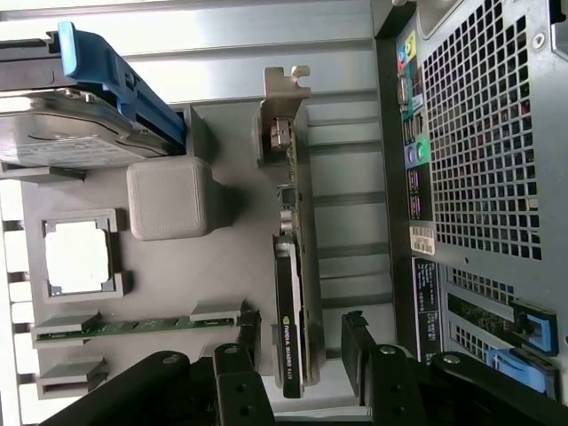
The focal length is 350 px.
Out of the point at (96,48) and the point at (379,246), closest to the camera is the point at (96,48).
Measured from the camera, the point at (381,394) is 3.2 inches away.
The camera sees the point at (192,343) at a depth of 10.4 inches.
In camera coordinates, the point at (243,123) has a depth of 10.4 inches.
The distance between the camera and the point at (51,407) comes out to 10.7 inches.
The camera sees the point at (227,284) at a depth of 10.5 inches.
The distance of the point at (51,407) from the point at (96,48) is about 11.3 inches.
